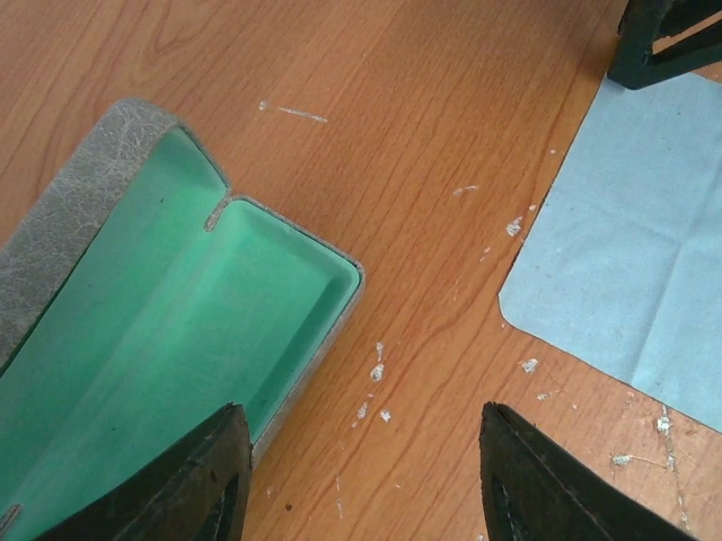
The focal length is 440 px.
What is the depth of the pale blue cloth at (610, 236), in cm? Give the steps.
Actual span ≈ 12.5 cm
Opposite edges: (610, 82), (610, 374)
Span in the image = 374 - 82 = 292 px
Depth = focal length × actual span / span in the image = 440 × 12.5 / 292 = 18.8 cm
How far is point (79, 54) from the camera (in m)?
0.21
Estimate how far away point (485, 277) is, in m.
0.18
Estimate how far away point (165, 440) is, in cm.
17.4
